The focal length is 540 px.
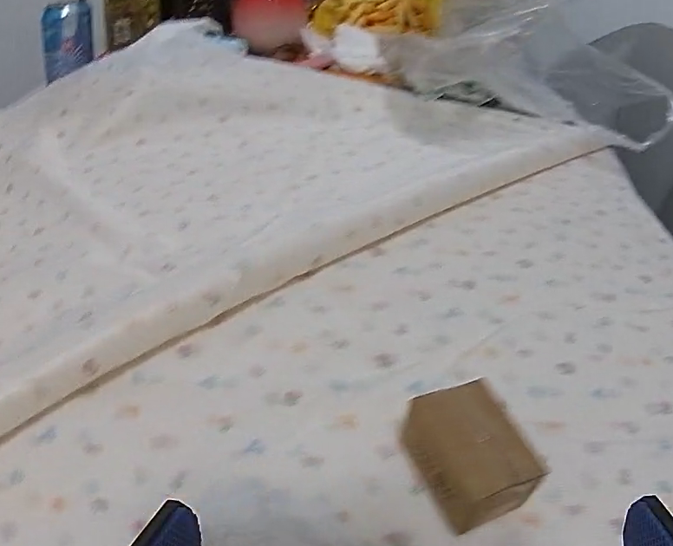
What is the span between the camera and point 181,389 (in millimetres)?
214

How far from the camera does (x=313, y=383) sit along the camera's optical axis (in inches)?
8.70

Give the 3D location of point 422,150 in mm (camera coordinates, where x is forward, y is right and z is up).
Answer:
(431, 69, 103)

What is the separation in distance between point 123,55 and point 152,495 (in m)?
0.402

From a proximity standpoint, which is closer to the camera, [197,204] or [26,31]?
[197,204]

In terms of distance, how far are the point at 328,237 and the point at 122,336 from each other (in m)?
0.118

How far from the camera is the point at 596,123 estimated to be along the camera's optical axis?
19.14 inches

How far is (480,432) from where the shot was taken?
0.559ft

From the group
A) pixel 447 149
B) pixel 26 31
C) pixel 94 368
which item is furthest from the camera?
pixel 26 31

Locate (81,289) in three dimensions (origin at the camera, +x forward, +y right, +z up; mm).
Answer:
(260, -135, -4)

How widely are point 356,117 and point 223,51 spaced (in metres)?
0.141

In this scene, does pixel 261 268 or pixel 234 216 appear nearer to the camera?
pixel 261 268

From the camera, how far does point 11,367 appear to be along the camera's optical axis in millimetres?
192

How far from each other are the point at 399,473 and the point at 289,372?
0.218 ft

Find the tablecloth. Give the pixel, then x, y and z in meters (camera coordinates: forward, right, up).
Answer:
(254, 251), at (0.258, -0.040, 0.011)

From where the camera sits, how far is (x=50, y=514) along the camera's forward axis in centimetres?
16.1

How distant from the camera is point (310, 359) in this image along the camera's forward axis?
0.764ft

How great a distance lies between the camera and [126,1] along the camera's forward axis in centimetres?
65.3
